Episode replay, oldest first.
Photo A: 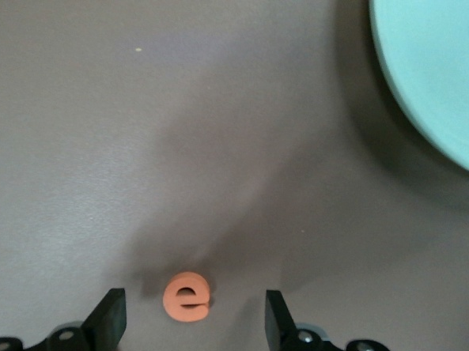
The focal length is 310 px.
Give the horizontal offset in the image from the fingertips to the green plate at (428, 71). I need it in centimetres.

right 12.0 centimeters

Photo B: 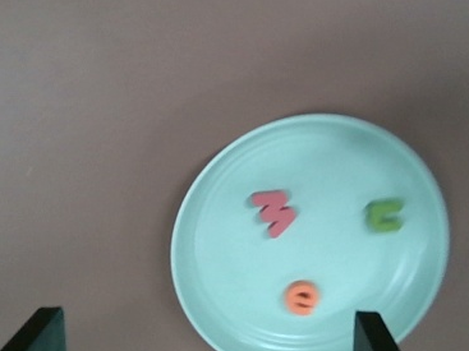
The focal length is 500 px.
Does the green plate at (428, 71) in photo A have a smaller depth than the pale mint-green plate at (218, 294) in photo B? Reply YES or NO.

YES

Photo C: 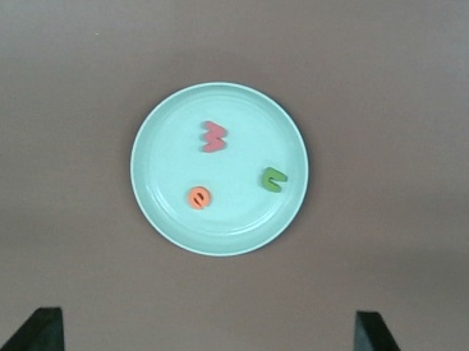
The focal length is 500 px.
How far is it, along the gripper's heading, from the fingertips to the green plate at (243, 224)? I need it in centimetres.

40.7 centimeters

